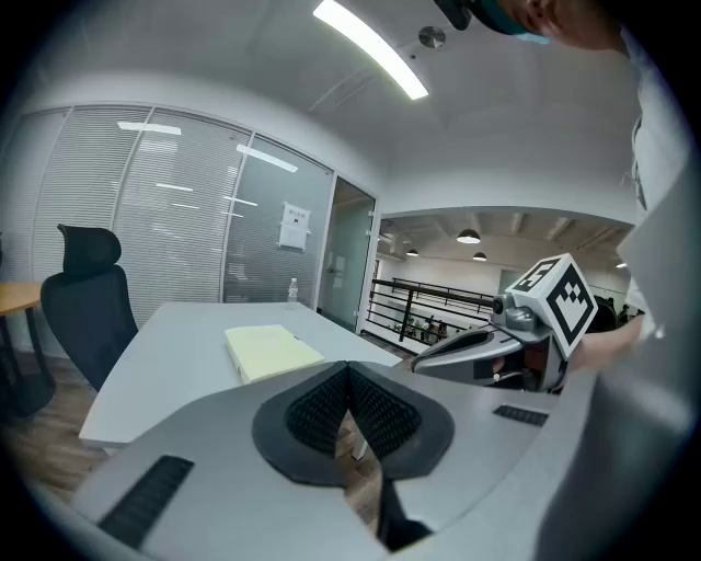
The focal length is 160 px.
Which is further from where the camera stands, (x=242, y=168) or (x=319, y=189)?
(x=319, y=189)

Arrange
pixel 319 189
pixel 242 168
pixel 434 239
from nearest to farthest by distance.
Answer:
pixel 242 168 → pixel 319 189 → pixel 434 239

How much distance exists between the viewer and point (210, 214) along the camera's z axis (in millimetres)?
985

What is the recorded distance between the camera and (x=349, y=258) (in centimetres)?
216.1

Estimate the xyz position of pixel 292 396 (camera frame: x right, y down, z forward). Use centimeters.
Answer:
(-2.5, 5.3, 6.6)

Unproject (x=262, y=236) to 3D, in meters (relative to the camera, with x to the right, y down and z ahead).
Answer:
(-0.730, -0.393, 1.298)

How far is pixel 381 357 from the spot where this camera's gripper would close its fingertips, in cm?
51.5

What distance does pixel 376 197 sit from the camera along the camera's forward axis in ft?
7.00

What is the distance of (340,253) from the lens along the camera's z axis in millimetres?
2054

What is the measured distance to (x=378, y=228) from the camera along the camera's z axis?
7.441ft

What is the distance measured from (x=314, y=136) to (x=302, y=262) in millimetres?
1357

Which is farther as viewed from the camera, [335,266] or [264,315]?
[335,266]

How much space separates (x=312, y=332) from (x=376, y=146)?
101.76 inches

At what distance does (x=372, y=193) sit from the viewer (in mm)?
2074

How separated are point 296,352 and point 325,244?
4.894 feet

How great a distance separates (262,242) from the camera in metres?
1.31

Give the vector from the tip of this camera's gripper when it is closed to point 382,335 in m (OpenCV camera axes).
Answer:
(0.467, 0.677, 2.039)

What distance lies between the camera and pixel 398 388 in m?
0.07

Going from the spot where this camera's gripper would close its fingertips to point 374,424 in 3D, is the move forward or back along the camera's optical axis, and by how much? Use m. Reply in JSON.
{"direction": "back", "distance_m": 0.033}

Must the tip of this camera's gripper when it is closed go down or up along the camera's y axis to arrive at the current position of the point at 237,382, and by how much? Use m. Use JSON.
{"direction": "down", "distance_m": 0.173}

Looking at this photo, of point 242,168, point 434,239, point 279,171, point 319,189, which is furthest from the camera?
point 434,239

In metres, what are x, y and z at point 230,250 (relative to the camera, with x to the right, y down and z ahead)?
(-0.931, -0.252, 1.146)

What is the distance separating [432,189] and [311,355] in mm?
2258

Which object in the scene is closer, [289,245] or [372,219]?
[289,245]

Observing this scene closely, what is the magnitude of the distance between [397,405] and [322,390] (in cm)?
4.0

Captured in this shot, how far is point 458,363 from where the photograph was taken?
11.1 centimetres

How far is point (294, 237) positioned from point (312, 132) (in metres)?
1.16
